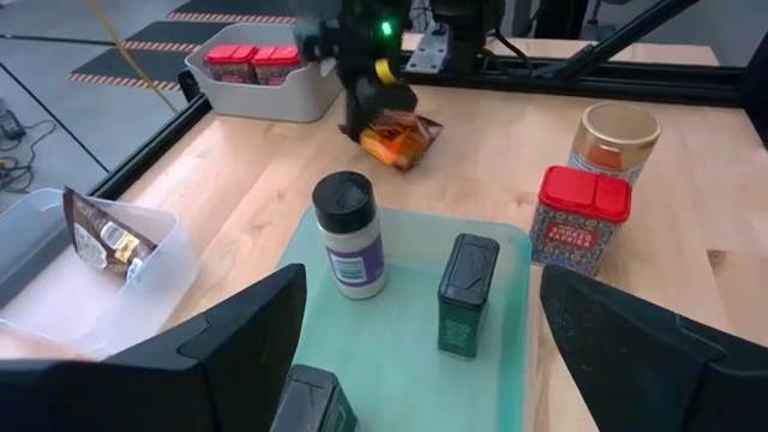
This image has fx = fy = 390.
Question: Which side edge of the image does the dark-lidded jar near (342, 193) manage to be nearer to than the packet near (113, 247), left or right?
[A] right [B] left
Answer: [A]

Question: To drag the packet near (113, 247) toward the centre of the photo, which way should it be pulled, right or left?
[A] right [B] left
Answer: [A]

Question: A stop to keep the dark-lidded jar near (342, 193) from being shoved away by the gripper should go on which side of the dark-lidded jar near (342, 193), left or right, in the camera's view?
[A] left [B] right
Answer: [A]

